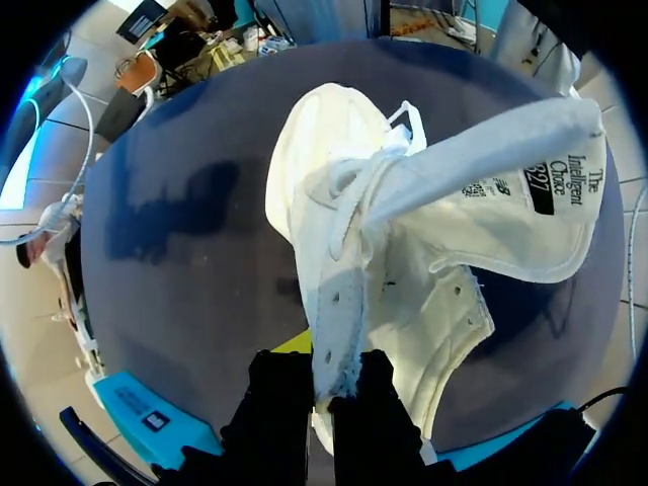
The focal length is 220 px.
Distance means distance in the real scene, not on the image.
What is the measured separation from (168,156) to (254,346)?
12.58 inches

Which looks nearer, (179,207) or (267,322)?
(267,322)

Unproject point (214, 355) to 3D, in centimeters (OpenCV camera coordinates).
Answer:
(-15.3, 15.3, 24.8)

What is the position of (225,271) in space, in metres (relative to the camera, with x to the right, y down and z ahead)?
(-0.116, 0.029, 0.238)

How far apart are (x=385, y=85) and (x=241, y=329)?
0.344 m

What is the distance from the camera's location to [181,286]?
0.255 meters

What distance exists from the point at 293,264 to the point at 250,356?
13.6 centimetres

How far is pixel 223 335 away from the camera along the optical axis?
0.795 ft

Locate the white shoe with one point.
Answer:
[385, 254]

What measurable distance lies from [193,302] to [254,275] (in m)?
0.113

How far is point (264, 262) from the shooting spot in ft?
0.743

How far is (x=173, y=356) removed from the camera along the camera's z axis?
0.269 meters

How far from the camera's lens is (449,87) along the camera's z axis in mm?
176

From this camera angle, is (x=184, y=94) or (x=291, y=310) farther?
(x=184, y=94)

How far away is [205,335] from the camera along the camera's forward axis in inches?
9.82

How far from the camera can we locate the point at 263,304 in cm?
22.8

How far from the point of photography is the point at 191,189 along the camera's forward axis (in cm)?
24.7

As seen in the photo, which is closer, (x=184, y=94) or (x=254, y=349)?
(x=254, y=349)
